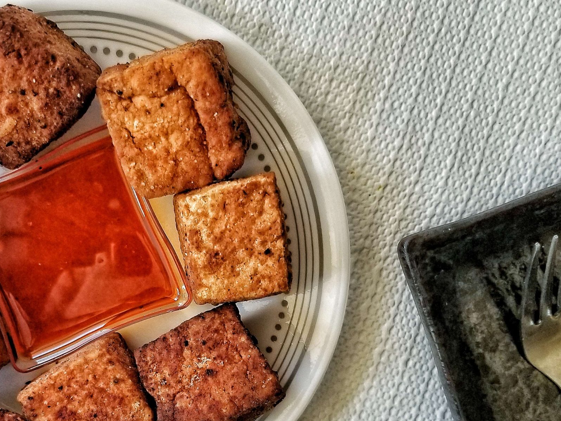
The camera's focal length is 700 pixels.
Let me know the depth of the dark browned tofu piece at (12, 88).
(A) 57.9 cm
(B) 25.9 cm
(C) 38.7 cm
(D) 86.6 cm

B

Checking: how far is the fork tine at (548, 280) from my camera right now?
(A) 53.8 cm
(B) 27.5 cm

B

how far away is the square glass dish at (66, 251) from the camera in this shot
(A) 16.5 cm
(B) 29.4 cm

B

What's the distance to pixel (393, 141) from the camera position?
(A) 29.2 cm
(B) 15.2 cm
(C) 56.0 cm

A

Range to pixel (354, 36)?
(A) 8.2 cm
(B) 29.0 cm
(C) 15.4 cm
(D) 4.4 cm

B

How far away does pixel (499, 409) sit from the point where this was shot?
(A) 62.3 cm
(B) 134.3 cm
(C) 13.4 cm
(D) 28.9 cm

D

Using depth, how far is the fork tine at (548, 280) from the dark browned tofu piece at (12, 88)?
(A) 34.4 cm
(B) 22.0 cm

B

